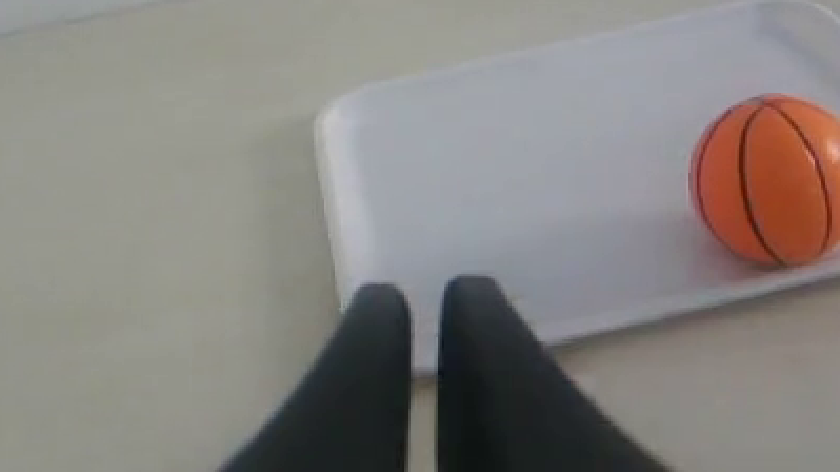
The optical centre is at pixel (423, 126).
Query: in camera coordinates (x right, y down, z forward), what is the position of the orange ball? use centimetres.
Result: (12.1, 1.4, 35.7)
